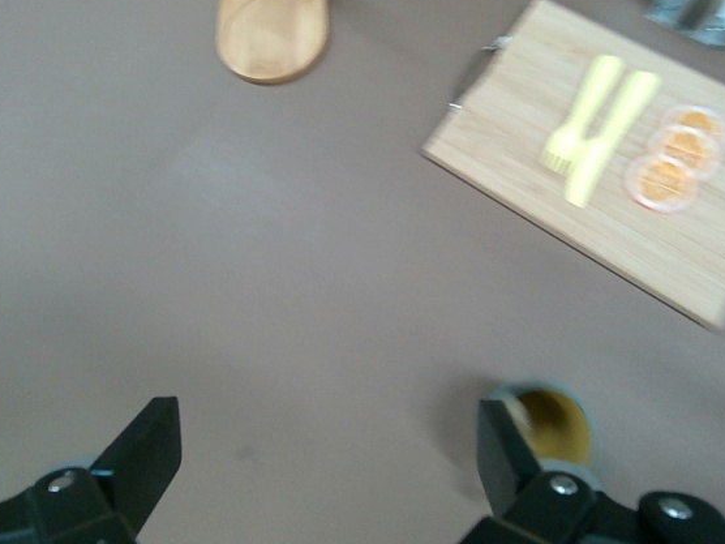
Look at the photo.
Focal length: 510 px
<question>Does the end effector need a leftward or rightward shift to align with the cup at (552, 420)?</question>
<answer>right</answer>
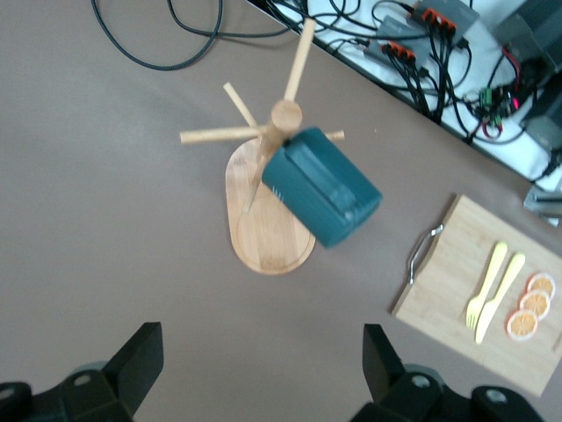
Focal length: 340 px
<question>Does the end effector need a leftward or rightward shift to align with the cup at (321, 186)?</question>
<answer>right</answer>
